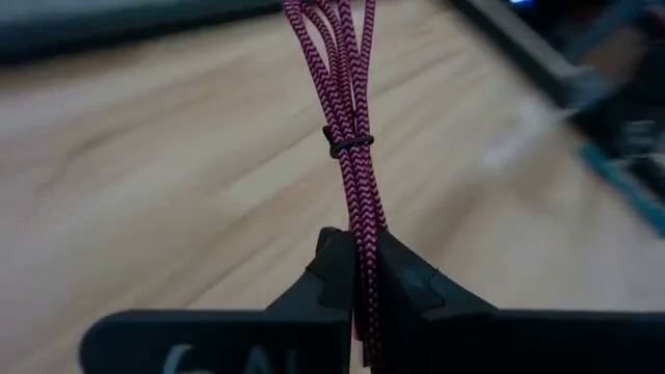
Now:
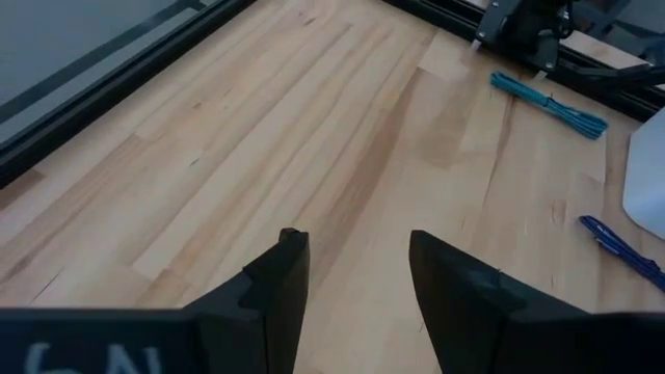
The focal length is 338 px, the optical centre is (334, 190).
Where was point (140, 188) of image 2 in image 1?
[246, 113]
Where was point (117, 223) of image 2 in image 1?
[215, 139]
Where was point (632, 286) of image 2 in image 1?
out of view
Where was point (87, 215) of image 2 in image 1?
[184, 117]
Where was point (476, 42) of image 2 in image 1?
[568, 110]
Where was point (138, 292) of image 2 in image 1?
[224, 222]
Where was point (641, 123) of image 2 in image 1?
out of view
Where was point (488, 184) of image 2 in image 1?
[577, 244]
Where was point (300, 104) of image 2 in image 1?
[411, 99]
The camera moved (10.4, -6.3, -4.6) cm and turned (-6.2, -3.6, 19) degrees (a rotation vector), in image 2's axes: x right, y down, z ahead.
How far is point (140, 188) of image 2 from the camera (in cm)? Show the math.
Same point in image 1: (246, 113)
Lens distortion: small
Without the rotation = (246, 113) rotated by (6.2, 3.6, -19) degrees = (240, 106)
Disparity in x = 240 - 140 = 100 px
Pixels from centre = 240 - 334 = -94 px
Depth = (focal length * move right - pixels from centre * move ahead) / disparity = (338 * 10.4 - (-94) * (-4.6)) / 100 = (3515.2 - 432.4) / 100 = 3082.8 / 100 = 30.8 cm
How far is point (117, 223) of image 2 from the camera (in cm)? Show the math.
Same point in image 1: (215, 139)
Lens distortion: small
Without the rotation = (215, 139) rotated by (6.2, 3.6, -19) degrees = (220, 141)
Disparity in x = 220 - 117 = 103 px
Pixels from centre = 220 - 334 = -114 px
Depth = (focal length * move right - pixels from centre * move ahead) / disparity = (338 * 10.4 - (-114) * (-4.6)) / 103 = (3515.2 - 524.4) / 103 = 2990.8 / 103 = 29.0 cm
